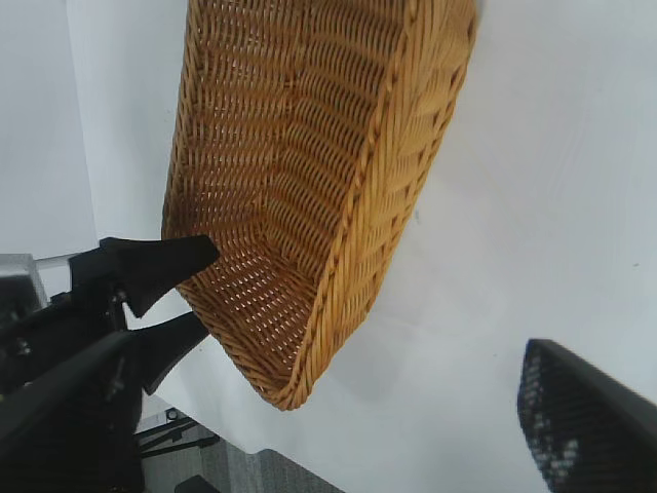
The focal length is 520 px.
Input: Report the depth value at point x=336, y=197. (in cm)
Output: The camera is 37.1 cm from point x=336, y=197.
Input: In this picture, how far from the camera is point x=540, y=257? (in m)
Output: Its depth is about 0.273 m.
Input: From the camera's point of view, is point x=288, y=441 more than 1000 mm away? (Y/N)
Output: N
